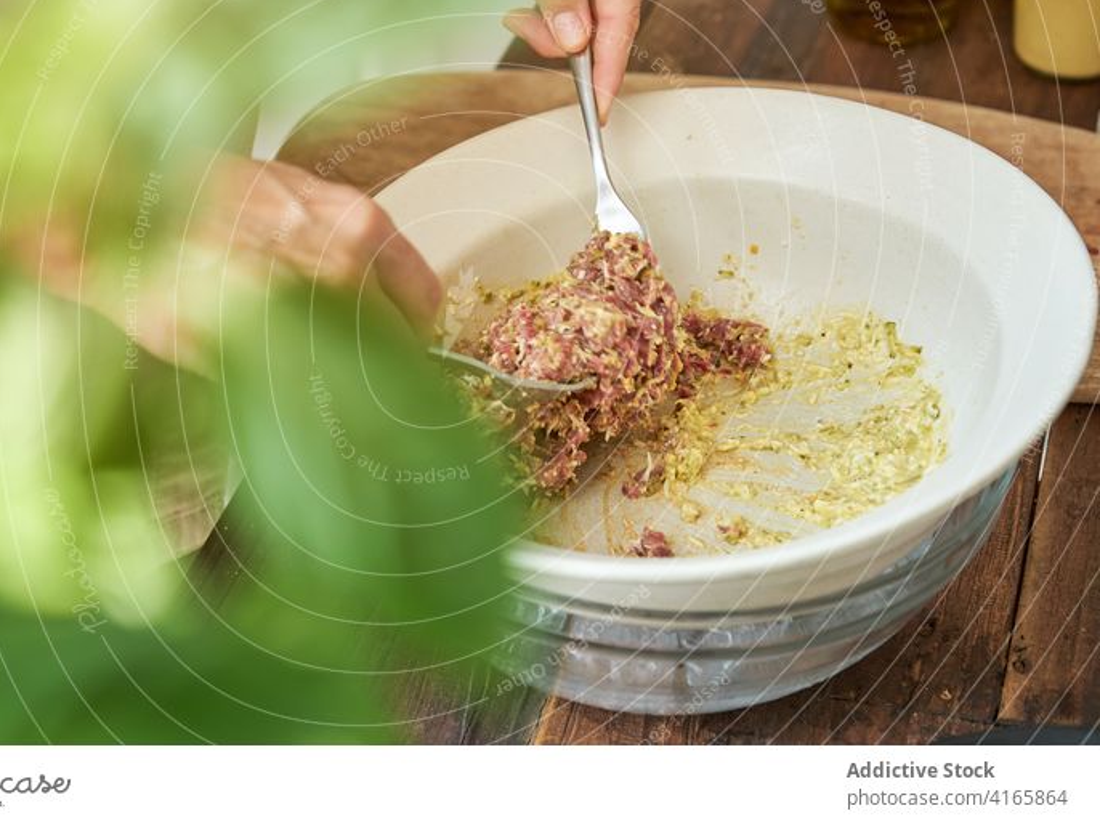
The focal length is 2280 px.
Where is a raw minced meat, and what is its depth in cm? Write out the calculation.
Location: (590, 343)
Opposite edges: (539, 484), (632, 234)
Span in the image = √((632 − 539)² + (484 − 234)²) = 267 px
Real span ≈ 10.0 cm
Depth = focal length × real span / span in the image = 2280 × 10.0 / 267 = 85.4 cm
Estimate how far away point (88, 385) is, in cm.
84.0
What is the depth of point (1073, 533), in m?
0.858
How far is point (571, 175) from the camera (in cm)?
92.4
